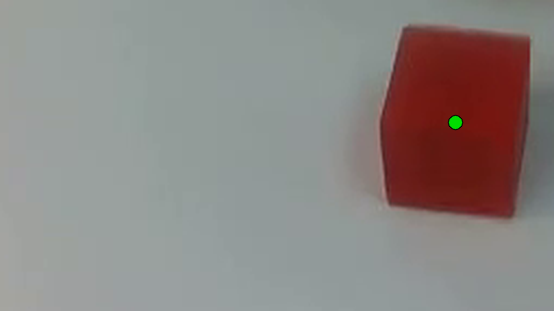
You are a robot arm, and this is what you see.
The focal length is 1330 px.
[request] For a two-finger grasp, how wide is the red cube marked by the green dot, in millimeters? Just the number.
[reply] 51
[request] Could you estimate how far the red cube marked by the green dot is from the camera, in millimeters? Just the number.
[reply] 464
